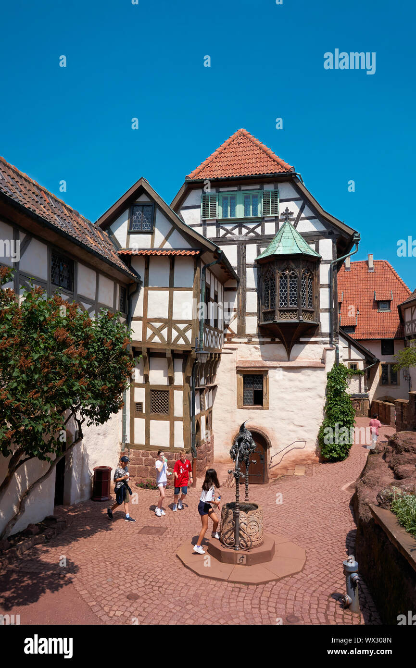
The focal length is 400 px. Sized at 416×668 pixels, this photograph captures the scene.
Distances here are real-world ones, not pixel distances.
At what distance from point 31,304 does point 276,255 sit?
11.8 m

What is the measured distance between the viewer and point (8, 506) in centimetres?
815

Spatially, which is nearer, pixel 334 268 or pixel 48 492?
pixel 48 492

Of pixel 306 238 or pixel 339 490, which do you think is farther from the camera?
pixel 306 238

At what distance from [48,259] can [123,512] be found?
269 inches

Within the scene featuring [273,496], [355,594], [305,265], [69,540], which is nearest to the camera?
[355,594]

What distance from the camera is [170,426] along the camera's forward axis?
13.4 m

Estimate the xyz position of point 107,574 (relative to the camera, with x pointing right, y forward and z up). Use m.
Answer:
(-1.76, 7.03, -4.23)

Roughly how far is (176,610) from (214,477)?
2.45 metres

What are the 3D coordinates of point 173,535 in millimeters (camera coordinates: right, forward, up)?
(-776, 9094, -4573)

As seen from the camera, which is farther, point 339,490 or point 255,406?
point 255,406

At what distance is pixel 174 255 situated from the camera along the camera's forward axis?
13289 mm

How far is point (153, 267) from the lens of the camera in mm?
13703

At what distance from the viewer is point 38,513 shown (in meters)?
9.16

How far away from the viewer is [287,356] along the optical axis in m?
17.1

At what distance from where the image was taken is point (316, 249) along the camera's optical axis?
670 inches

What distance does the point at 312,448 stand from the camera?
1681 centimetres

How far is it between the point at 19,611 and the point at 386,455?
27.8 feet

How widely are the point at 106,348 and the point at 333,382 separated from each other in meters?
11.6

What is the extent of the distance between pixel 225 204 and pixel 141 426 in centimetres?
1026

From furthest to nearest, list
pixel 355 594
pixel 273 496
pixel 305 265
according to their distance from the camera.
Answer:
pixel 305 265, pixel 273 496, pixel 355 594

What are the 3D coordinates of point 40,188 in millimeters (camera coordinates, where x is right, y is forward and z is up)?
(-4714, 11273, 4098)

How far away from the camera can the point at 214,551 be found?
25.4ft
